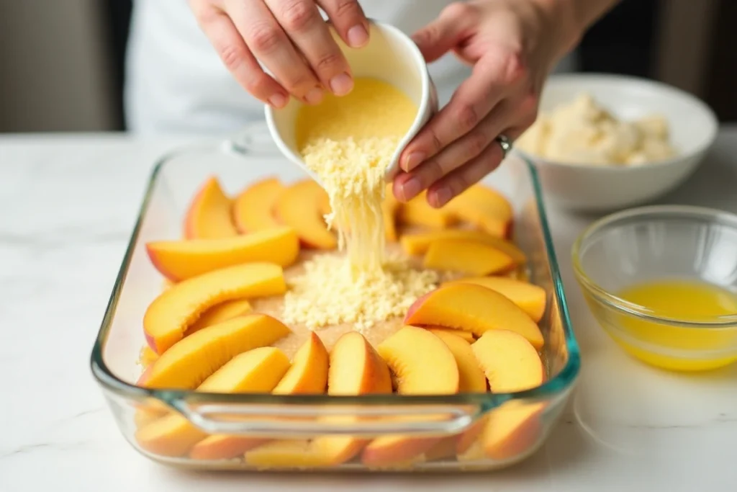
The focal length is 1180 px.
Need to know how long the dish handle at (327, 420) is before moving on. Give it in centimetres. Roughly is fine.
14 centimeters
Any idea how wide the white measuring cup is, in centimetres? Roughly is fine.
9 centimeters
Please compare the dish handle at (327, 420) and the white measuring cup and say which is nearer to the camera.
the dish handle
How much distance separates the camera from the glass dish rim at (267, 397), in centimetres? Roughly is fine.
52 centimeters
